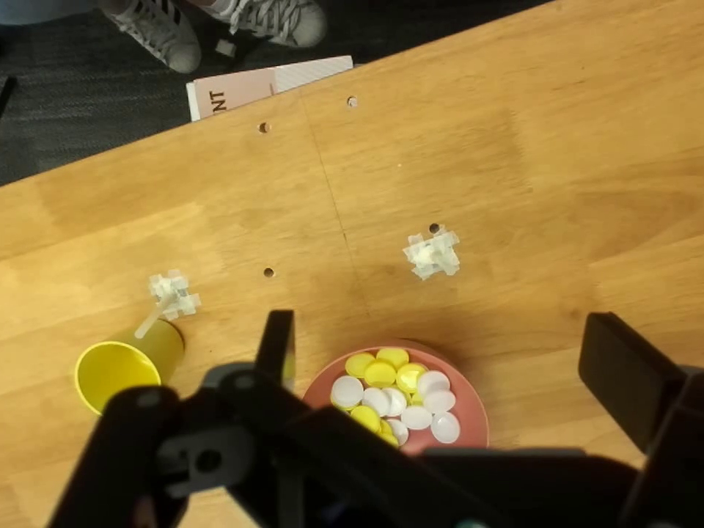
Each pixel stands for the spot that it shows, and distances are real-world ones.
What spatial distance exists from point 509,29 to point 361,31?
2.601 feet

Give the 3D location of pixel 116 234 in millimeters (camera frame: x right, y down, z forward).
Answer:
(-226, -29, 510)

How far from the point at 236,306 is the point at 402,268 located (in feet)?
0.540

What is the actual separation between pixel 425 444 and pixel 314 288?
0.187m

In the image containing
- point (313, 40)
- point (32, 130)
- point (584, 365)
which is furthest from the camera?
point (32, 130)

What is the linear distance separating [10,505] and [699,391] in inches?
28.68

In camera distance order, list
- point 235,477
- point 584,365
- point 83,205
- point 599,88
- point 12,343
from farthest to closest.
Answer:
point 12,343, point 83,205, point 599,88, point 584,365, point 235,477

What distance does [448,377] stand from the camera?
50.2 cm

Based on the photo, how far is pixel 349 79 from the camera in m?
0.459

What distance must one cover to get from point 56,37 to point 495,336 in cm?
120.5

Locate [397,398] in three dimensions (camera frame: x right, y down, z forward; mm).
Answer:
(44, 130, 519)

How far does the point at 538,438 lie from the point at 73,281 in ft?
1.589

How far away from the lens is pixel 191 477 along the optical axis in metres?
0.111

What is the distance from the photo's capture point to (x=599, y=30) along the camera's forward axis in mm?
435

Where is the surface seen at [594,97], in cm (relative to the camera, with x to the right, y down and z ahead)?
(19.8, -13.7, 44.9)

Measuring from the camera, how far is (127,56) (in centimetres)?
119.8

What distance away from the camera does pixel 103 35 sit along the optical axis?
1.190 meters

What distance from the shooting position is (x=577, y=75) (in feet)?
1.461

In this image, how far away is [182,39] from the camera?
1110mm

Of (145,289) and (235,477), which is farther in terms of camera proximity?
(145,289)

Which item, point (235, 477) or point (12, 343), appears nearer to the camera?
point (235, 477)

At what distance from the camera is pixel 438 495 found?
7.5 centimetres

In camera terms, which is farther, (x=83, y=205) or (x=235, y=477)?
(x=83, y=205)
